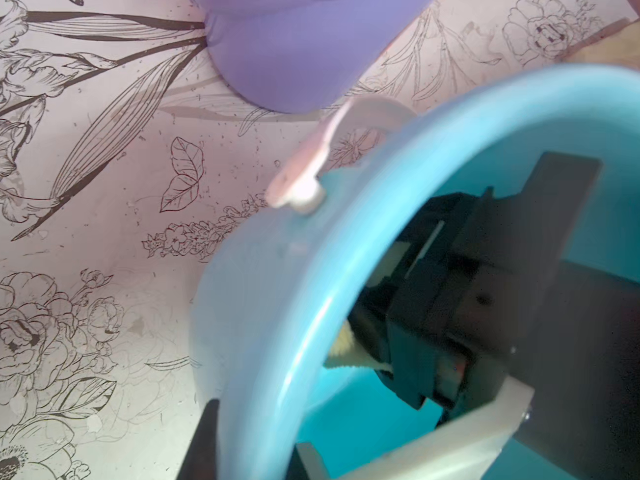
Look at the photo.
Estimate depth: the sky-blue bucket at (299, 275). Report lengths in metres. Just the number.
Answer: 0.062
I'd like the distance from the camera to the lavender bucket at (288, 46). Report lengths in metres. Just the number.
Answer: 0.224
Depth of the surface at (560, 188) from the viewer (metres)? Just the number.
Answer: 0.105
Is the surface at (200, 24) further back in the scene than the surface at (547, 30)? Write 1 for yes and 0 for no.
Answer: 0
